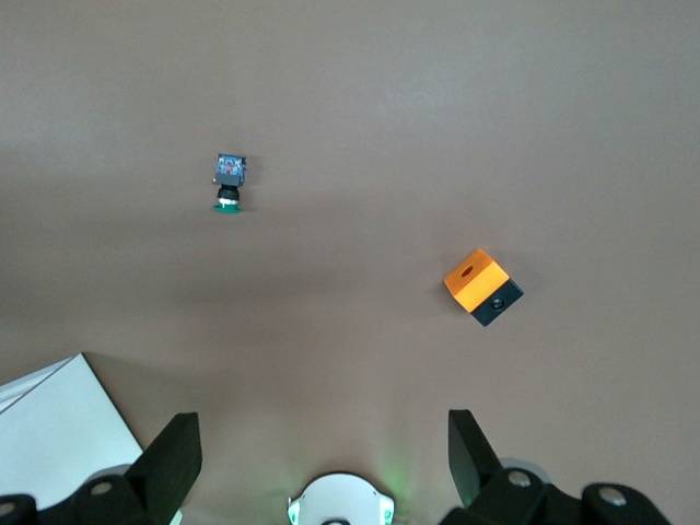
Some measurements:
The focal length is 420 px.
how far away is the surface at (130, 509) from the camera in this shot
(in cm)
9.6 centimeters.

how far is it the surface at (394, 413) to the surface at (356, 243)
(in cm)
It comes to 30.4 centimeters.

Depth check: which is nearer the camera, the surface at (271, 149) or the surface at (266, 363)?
Closer: the surface at (271, 149)

